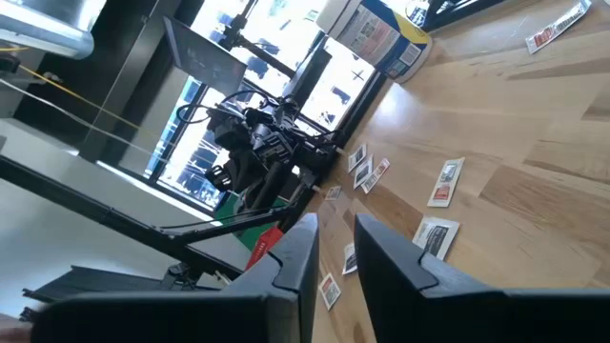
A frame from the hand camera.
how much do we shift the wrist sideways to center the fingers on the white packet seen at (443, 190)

0.14 m right

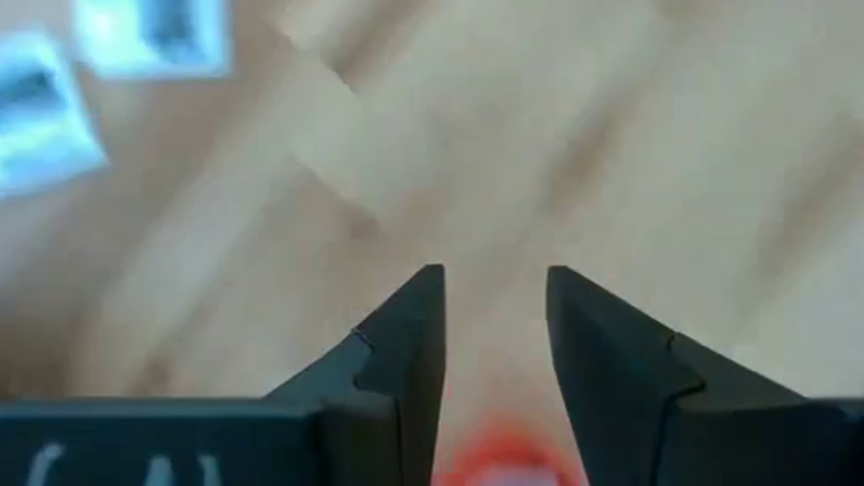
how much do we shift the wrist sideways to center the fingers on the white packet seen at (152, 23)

0.14 m left

